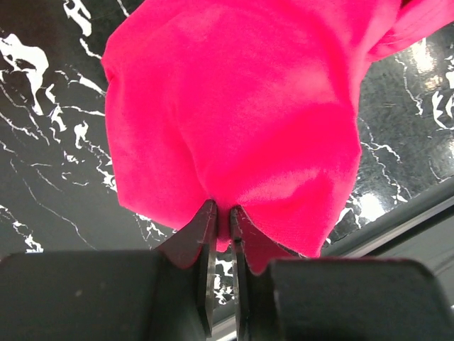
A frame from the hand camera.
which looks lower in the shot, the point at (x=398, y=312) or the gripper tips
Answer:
the point at (x=398, y=312)
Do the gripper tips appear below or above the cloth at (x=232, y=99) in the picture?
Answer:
below
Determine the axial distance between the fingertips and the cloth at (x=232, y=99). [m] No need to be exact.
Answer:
~0.05 m
